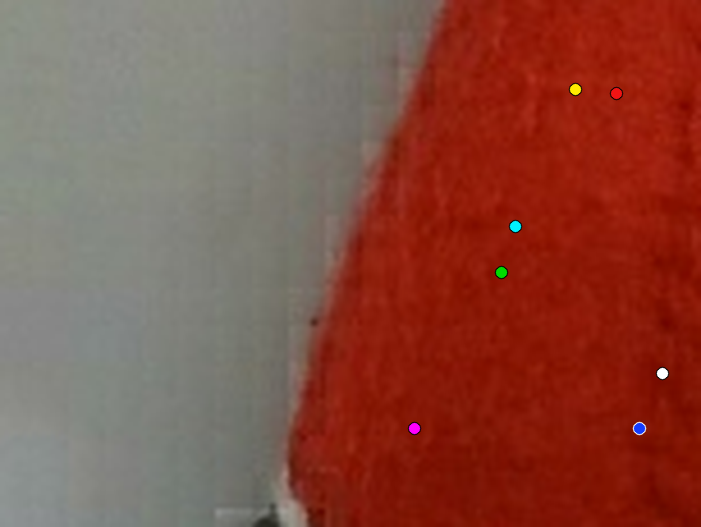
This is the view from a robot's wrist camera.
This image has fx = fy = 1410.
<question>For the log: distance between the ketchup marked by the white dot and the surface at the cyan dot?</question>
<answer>22 mm</answer>
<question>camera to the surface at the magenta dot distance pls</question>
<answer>151 mm</answer>
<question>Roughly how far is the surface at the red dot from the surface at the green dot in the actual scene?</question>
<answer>24 mm</answer>
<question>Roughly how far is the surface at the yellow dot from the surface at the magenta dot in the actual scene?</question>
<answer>41 mm</answer>
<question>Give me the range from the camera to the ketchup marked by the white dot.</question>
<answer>150 mm</answer>
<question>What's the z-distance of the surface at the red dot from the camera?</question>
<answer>158 mm</answer>
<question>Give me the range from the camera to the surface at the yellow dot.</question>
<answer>158 mm</answer>
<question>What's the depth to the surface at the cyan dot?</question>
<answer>154 mm</answer>
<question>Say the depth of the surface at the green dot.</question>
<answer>153 mm</answer>
